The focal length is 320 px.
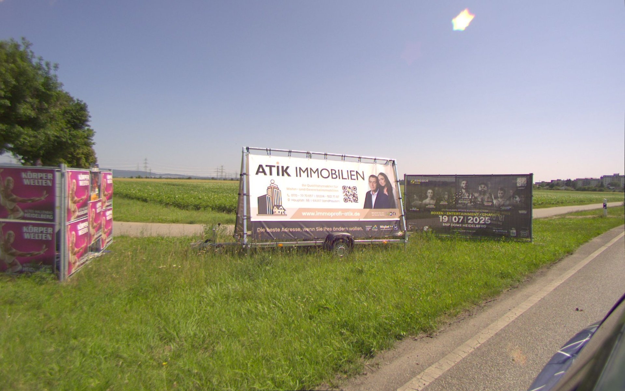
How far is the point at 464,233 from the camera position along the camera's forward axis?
31.5 feet

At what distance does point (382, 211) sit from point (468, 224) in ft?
11.3

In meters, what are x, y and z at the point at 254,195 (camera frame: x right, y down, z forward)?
(-1.13, 0.08, 6.81)

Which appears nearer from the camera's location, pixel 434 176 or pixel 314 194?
pixel 314 194

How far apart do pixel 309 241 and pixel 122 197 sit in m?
22.9

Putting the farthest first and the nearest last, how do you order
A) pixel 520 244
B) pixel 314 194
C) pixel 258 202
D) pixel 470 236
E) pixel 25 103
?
pixel 25 103, pixel 470 236, pixel 520 244, pixel 314 194, pixel 258 202

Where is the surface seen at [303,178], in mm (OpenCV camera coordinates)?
(-106, -282, 7342)

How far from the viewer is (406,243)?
7.90 m

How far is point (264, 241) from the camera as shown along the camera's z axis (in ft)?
22.9

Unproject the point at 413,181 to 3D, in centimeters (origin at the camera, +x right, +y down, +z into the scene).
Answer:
(329, -30, 1010)

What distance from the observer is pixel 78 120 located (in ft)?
139

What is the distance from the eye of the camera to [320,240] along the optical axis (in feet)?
24.4

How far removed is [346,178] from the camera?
25.4 ft

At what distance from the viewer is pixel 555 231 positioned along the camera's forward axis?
36.6ft

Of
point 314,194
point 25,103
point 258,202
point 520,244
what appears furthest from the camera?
point 25,103

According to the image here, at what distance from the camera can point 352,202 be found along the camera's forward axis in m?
7.64

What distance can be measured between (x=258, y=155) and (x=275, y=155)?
1.21ft

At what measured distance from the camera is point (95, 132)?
151 feet

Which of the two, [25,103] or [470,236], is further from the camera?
[25,103]

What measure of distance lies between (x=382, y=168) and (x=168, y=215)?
445 inches

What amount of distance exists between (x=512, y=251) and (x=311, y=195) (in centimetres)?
458

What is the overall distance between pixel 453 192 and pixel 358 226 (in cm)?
394
